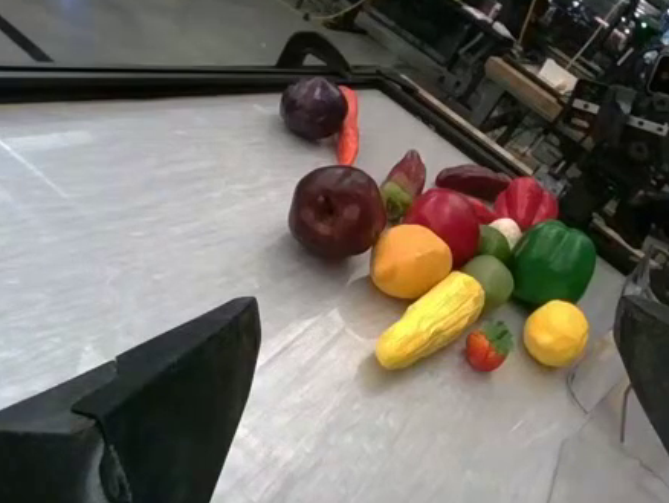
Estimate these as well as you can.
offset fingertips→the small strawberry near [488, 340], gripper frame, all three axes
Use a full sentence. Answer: The hand-frame displacement from the fingertips to the small strawberry near [488, 340] is 5.7 centimeters right, 13.4 centimeters down and 20.8 centimeters forward.
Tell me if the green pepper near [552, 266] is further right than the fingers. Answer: yes
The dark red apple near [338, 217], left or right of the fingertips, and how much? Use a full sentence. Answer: To line the gripper up with the dark red apple near [338, 217], it needs to move 4.8 centimeters left.
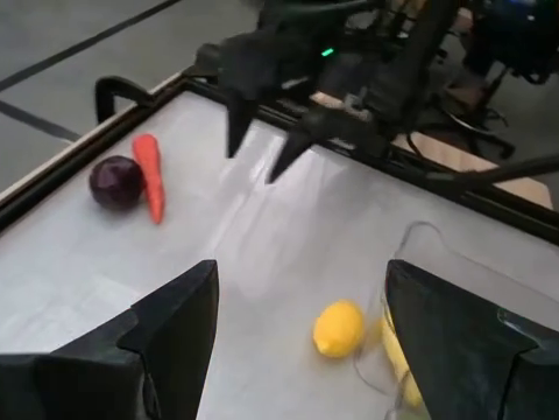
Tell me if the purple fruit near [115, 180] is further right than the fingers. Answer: no
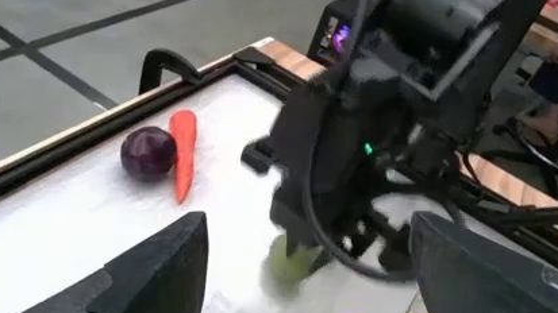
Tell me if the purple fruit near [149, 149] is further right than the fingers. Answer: no
